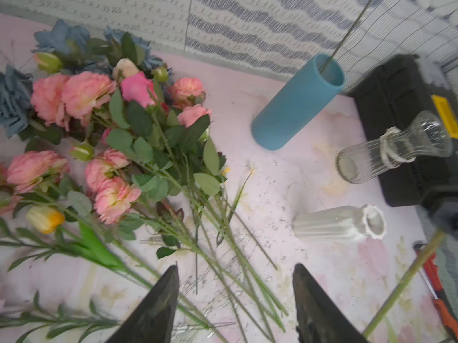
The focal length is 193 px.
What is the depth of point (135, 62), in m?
0.34
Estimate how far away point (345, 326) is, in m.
0.06
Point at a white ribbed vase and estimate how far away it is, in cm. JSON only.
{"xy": [340, 222], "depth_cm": 33.2}
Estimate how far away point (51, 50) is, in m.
0.31
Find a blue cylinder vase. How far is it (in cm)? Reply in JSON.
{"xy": [298, 100], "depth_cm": 35.0}
